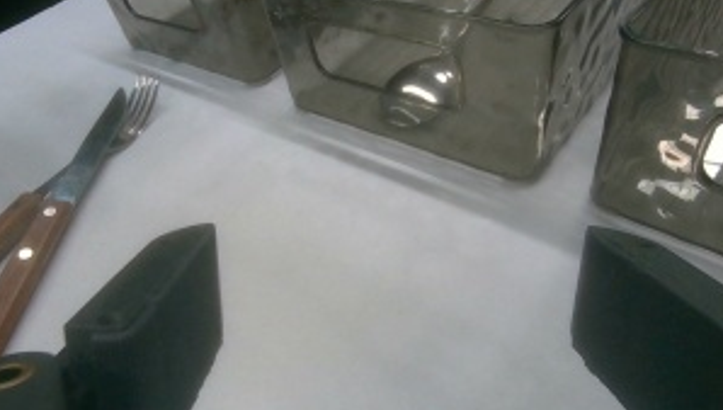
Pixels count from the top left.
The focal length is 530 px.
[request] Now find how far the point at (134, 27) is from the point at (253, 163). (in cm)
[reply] Around 18.2 cm.
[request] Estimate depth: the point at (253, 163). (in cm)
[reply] Around 28.2 cm.
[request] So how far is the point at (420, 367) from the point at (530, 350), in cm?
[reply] Around 3.9 cm.
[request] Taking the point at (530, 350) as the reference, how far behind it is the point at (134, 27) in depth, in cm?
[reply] Around 19.8 cm.
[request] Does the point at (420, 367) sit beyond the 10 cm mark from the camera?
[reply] Yes.
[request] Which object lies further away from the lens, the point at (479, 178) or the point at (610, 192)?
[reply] The point at (479, 178).
